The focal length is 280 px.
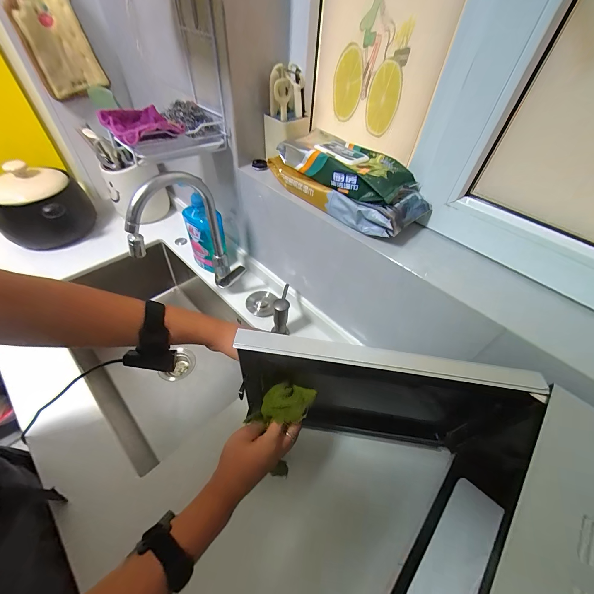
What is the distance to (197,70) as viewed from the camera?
0.557 m

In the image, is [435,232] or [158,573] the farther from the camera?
[435,232]

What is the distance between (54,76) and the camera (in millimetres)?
706

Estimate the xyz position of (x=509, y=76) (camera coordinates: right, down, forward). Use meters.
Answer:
(0.332, -0.343, 0.438)

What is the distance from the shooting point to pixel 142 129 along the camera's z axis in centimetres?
47.7

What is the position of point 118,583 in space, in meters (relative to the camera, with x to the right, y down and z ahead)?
(-0.176, 0.283, 0.277)

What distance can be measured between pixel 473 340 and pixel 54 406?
2.455 ft

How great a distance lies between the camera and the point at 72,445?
0.545 metres

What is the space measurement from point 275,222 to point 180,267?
1.656 ft

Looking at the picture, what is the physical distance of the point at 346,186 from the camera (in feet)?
1.606

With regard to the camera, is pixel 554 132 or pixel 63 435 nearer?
pixel 554 132

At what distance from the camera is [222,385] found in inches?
34.62

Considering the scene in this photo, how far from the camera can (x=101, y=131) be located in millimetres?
774

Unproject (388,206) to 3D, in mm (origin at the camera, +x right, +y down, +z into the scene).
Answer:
(153, -150, 467)

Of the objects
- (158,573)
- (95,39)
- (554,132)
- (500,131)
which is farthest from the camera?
(95,39)

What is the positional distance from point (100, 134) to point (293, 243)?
0.632 m

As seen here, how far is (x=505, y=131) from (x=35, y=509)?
87.0 cm

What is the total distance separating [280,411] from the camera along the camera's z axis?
1.338 feet

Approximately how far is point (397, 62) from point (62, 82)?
2.706 ft

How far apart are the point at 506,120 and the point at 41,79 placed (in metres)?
1.029

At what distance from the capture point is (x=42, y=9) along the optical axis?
63.0 centimetres

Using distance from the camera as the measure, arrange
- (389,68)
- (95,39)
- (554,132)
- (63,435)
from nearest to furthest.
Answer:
1. (554,132)
2. (389,68)
3. (63,435)
4. (95,39)
